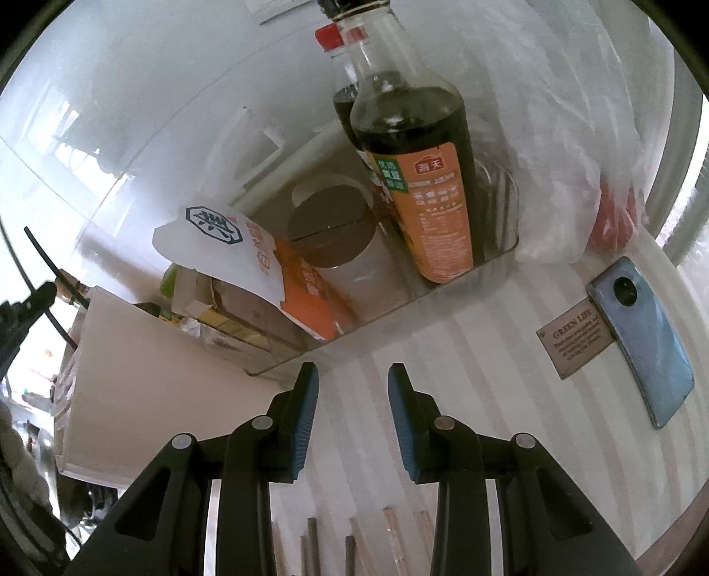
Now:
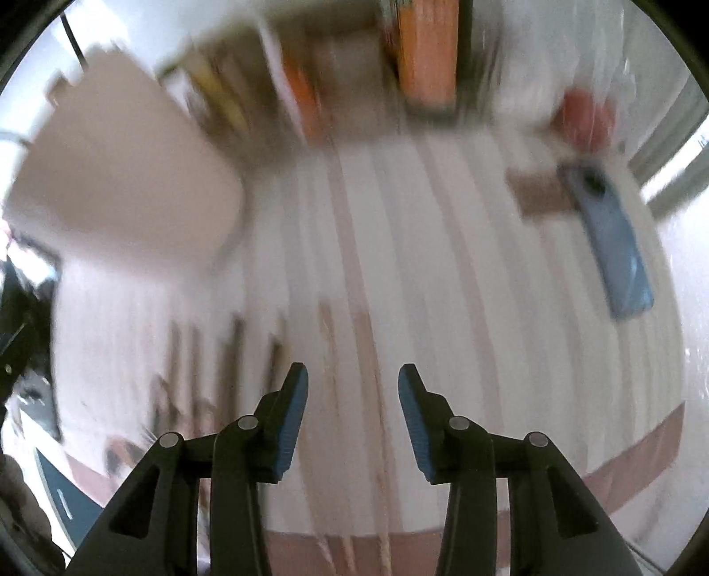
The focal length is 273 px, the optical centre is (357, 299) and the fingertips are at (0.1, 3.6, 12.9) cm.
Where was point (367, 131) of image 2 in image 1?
[392, 323]
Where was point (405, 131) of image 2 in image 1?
[431, 312]
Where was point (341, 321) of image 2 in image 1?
[406, 521]
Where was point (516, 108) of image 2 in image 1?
[540, 250]
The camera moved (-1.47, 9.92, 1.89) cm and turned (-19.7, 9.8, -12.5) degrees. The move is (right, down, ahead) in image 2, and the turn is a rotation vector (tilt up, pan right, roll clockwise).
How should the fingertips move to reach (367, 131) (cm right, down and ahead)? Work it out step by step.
Match in image 1: (392, 323)
Lens distortion: too large to triangulate
Depth by eye ≈ 21.9 cm
Right of the camera ≈ 0.9 cm
Down from the camera ≈ -15.6 cm
Offset = (right, down, depth) − fingertips = (0.9, -15.6, 21.9) − (0.1, 3.6, 12.9) = (0.8, -19.2, 9.0) cm
Would closing now pinch that exact spot? no
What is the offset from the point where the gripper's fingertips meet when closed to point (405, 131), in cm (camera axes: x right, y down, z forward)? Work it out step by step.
Match in image 1: (431, 312)
Lens distortion: too large to triangulate
Depth by eye ≈ 22.2 cm
Right of the camera ≈ 4.6 cm
Down from the camera ≈ -16.0 cm
Offset = (right, down, depth) − fingertips = (4.6, -16.0, 22.2) − (0.1, 3.6, 12.9) = (4.5, -19.6, 9.3) cm
Would closing now pinch that exact spot? no
